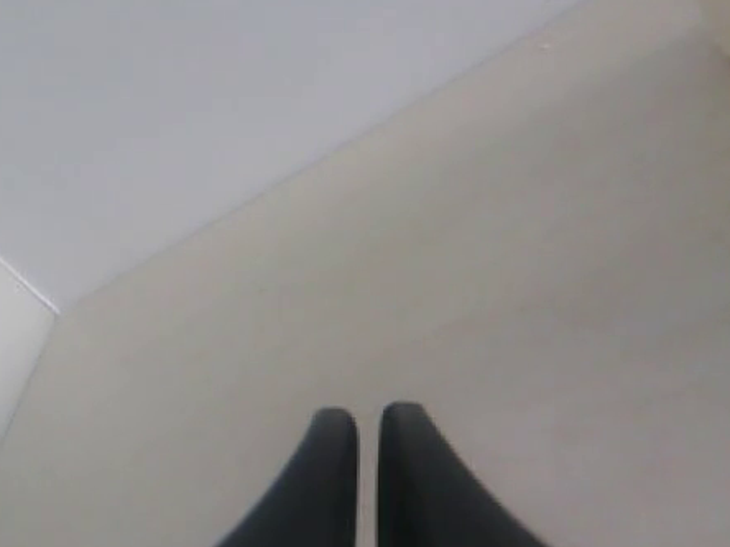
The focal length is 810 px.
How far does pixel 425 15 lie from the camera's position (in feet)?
2.106

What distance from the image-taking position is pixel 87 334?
0.726 meters

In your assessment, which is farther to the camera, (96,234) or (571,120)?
(96,234)

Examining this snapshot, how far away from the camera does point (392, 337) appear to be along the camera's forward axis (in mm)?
462

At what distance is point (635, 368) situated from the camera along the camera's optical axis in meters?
0.349

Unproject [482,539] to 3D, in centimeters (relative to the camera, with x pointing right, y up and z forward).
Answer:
(1.2, -2.6, 7.9)

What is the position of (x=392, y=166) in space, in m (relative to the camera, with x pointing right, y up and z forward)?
(0.021, 0.082, 0.622)

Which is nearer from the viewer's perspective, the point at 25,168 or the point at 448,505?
the point at 448,505

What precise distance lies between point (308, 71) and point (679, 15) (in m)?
0.283

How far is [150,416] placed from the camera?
0.549 meters

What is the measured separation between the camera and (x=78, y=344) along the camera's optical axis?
0.725 m

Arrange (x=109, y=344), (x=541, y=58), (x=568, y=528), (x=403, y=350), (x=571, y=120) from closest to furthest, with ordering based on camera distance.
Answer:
1. (x=568, y=528)
2. (x=403, y=350)
3. (x=571, y=120)
4. (x=541, y=58)
5. (x=109, y=344)

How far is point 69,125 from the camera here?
0.689 m

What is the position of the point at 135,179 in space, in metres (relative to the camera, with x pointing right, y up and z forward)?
(-0.204, 0.083, 0.722)

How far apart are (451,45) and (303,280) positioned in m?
0.236

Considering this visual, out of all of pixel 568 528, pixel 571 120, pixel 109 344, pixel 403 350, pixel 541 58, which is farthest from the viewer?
pixel 109 344

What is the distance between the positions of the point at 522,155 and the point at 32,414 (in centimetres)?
44.3

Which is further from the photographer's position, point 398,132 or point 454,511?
point 398,132

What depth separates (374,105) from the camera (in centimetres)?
68.4

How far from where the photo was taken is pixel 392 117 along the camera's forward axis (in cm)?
68.8

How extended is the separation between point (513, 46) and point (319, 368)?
1.073 ft

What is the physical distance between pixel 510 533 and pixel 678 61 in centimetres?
48.3

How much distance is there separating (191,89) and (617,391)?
0.459 metres
